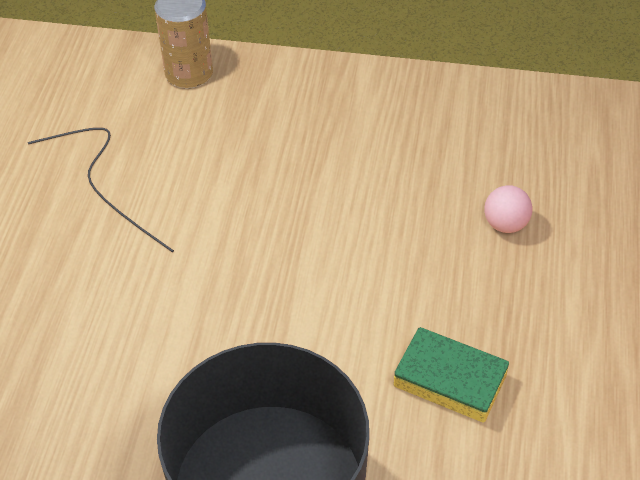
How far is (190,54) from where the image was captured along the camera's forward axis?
1502 millimetres

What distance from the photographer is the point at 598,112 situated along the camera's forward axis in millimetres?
1513

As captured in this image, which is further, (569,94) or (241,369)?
(569,94)

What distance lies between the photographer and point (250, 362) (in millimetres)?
1159

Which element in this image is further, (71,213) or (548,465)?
(71,213)

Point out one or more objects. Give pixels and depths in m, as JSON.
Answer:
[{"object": "can", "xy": [184, 42], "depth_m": 1.485}]

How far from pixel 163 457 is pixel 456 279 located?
431mm

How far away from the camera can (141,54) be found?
1.60 meters

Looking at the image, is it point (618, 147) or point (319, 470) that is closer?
point (319, 470)

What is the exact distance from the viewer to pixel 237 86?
155.3 cm

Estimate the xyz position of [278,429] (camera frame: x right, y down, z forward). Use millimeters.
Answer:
(-44, 199, 1205)

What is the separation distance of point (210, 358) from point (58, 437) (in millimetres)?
205

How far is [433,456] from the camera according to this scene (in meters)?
1.19

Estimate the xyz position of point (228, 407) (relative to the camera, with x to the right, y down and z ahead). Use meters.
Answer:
(-0.096, 0.176, 1.204)

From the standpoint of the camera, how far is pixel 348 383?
43.82 inches

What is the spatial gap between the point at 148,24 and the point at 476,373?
1.64 meters

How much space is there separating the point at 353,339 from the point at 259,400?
137 millimetres

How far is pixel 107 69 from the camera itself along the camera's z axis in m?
1.58
